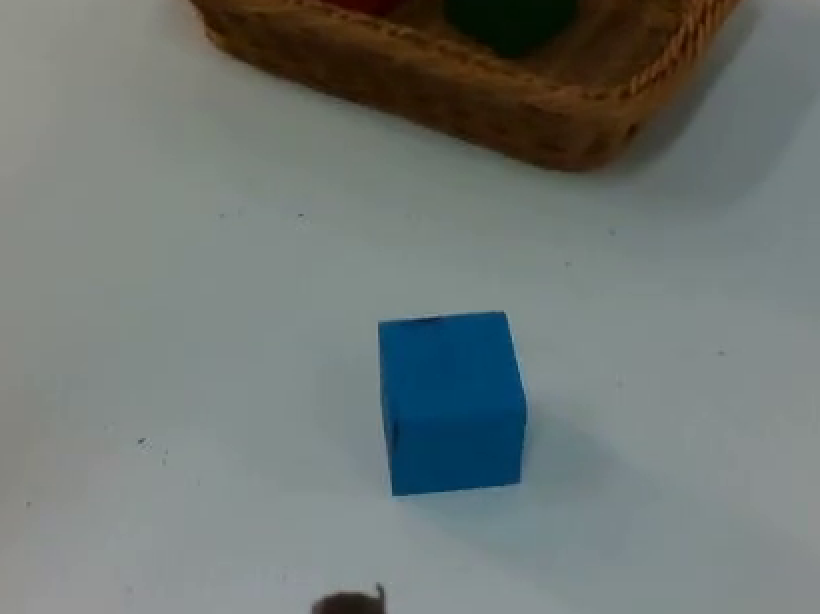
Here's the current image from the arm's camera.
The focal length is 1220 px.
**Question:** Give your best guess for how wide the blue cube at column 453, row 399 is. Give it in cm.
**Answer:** Roughly 5.1 centimeters.

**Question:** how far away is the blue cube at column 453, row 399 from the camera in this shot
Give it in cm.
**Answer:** It's about 43.9 centimeters away.

